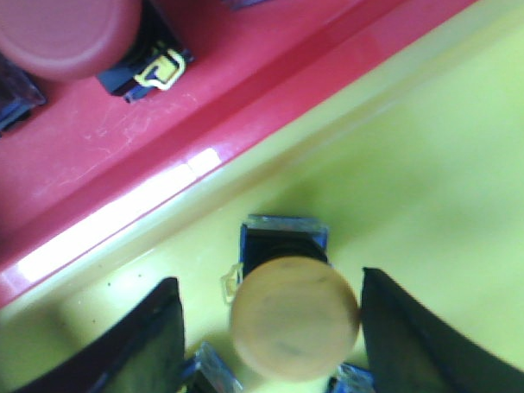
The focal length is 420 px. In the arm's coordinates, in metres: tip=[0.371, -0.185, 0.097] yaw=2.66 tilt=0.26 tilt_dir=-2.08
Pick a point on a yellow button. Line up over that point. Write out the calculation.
Yellow button: pixel (294, 318)
Going straight down, the gripper lands at: (278, 299)
Error right in the image ≈ 0.004 m
Error up in the image ≈ -0.006 m
Image right, in the arm's axes = (cos(yaw), sin(yaw)) = (cos(2.66), sin(2.66)) = (-0.886, 0.463)
Image up, in the arm's axes = (-sin(yaw), cos(yaw)) = (-0.463, -0.886)
Move = error right × image right + error up × image up = 0.004 × (-0.886, 0.463) + (-0.006) × (-0.463, -0.886) = (-0.001, 0.007) m
Target = tip + move = (0.371, -0.185) + (-0.001, 0.007) = (0.370, -0.178) m
Length of the move = √((-0.001)² + 0.007²) = 0.007 m
Lined up already (within 0.02 m)? 0.007 < 0.02, so yes
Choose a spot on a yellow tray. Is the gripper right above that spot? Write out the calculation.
Yellow tray: pixel (444, 165)
Going straight down, the gripper lands at: (278, 299)
Error right in the image ≈ 0.077 m
Error up in the image ≈ 0.034 m
Image right, in the arm's axes = (cos(yaw), sin(yaw)) = (cos(2.66), sin(2.66)) = (-0.886, 0.463)
Image up, in the arm's axes = (-sin(yaw), cos(yaw)) = (-0.463, -0.886)
Move = error right × image right + error up × image up = 0.077 × (-0.886, 0.463) + 0.034 × (-0.463, -0.886) = (-0.084, 0.006) m
Target = tip + move = (0.371, -0.185) + (-0.084, 0.006) = (0.287, -0.179) m
Length of the move = √((-0.084)² + 0.006²) = 0.084 m
Lined up (within 0.02 m)? 0.084 ≥ 0.02, so no
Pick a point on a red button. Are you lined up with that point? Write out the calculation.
Red button: pixel (65, 28)
Going straight down, the gripper lands at: (278, 299)
Error right in the image ≈ -0.051 m
Error up in the image ≈ 0.074 m
Image right, in the arm's axes = (cos(yaw), sin(yaw)) = (cos(2.66), sin(2.66)) = (-0.886, 0.463)
Image up, in the arm's axes = (-sin(yaw), cos(yaw)) = (-0.463, -0.886)
Move = error right × image right + error up × image up = -0.051 × (-0.886, 0.463) + 0.074 × (-0.463, -0.886) = (0.011, -0.089) m
Target = tip + move = (0.371, -0.185) + (0.011, -0.089) = (0.382, -0.274) m
Length of the move = √(0.011² + (-0.089)²) = 0.090 m
Lined up (within 0.02 m)? 0.090 ≥ 0.02, so no
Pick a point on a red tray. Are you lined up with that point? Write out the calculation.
Red tray: pixel (167, 148)
Going straight down, the gripper lands at: (278, 299)
Error right in the image ≈ -0.042 m
Error up in the image ≈ 0.044 m
Image right, in the arm's axes = (cos(yaw), sin(yaw)) = (cos(2.66), sin(2.66)) = (-0.886, 0.463)
Image up, in the arm's axes = (-sin(yaw), cos(yaw)) = (-0.463, -0.886)
Move = error right × image right + error up × image up = -0.042 × (-0.886, 0.463) + 0.044 × (-0.463, -0.886) = (0.017, -0.058) m
Target = tip + move = (0.371, -0.185) + (0.017, -0.058) = (0.388, -0.243) m
Length of the move = √(0.017² + (-0.058)²) = 0.060 m
Lined up (within 0.02 m)? 0.060 ≥ 0.02, so no
